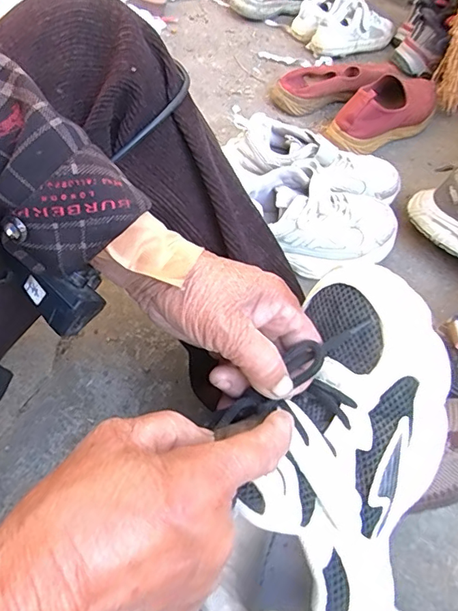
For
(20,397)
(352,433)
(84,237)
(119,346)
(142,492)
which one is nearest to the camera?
(142,492)

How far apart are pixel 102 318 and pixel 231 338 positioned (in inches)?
11.48

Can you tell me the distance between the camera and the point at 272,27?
2.946 ft

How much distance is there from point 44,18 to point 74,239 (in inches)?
6.76

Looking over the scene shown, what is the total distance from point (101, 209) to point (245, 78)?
0.651m

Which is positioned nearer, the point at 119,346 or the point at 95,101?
the point at 95,101

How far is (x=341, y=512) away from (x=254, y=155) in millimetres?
425

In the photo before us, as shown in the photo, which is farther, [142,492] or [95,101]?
[95,101]

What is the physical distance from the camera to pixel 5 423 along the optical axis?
1.379 feet

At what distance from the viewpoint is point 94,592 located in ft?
0.561

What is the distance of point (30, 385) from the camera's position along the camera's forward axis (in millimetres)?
440

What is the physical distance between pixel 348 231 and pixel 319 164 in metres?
0.085

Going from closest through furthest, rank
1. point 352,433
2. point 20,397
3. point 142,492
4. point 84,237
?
1. point 142,492
2. point 84,237
3. point 352,433
4. point 20,397

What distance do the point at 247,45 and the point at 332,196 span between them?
0.500 metres

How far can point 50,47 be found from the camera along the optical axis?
294 mm

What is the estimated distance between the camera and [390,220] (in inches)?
22.19

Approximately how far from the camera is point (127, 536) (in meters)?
0.175

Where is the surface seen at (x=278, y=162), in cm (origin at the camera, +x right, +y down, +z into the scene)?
(5.9, -17.2, 56.0)

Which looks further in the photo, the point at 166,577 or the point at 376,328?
the point at 376,328

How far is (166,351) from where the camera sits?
49.1 cm

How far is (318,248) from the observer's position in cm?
53.8

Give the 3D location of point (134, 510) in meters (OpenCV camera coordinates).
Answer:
(-0.033, 0.071, 0.175)

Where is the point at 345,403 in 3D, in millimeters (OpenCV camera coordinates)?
(65, 54, 284)
